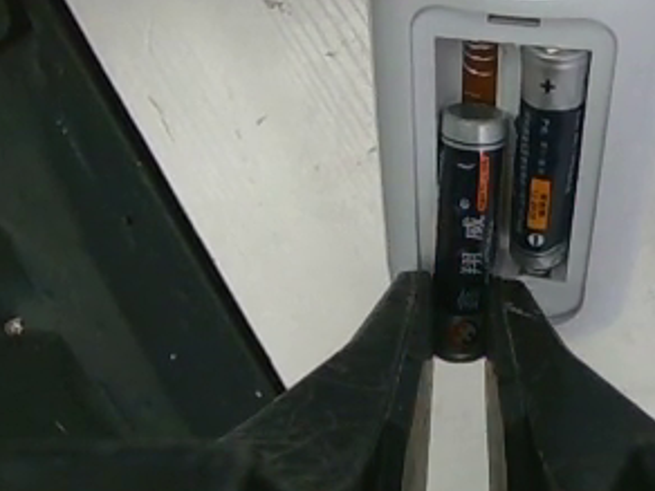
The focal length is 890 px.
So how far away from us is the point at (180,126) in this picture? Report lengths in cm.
31.7 cm from the camera.
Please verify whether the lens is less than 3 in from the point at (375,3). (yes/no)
No
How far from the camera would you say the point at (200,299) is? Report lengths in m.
It's roughly 0.333 m from the lens.
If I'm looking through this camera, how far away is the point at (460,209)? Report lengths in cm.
Around 13.1 cm.
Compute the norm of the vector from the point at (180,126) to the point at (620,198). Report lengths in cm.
About 21.4 cm.
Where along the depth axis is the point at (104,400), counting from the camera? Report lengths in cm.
Roughly 35.5 cm from the viewpoint.
